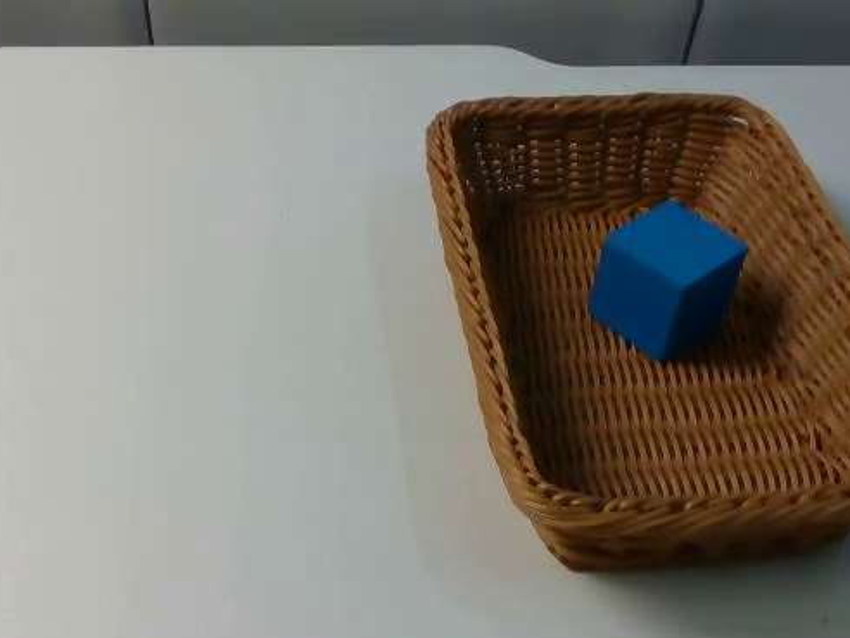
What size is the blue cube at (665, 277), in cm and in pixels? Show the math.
Real size ≈ 6.9 cm
Opposite edges: (627, 338), (702, 220)
Size in the image = √((702 - 627)² + (338 - 220)²) = 140 px
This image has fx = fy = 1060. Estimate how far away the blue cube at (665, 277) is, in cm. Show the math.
Depth = focal length × real size / size in the image = 1060 × 6.9 / 140 = 52.2 cm
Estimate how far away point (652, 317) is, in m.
0.533
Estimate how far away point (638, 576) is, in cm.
47.6
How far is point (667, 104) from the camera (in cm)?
60.6
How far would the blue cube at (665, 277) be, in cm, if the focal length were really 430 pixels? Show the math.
Depth = focal length × real size / size in the image = 430 × 6.9 / 140 = 21.2 cm
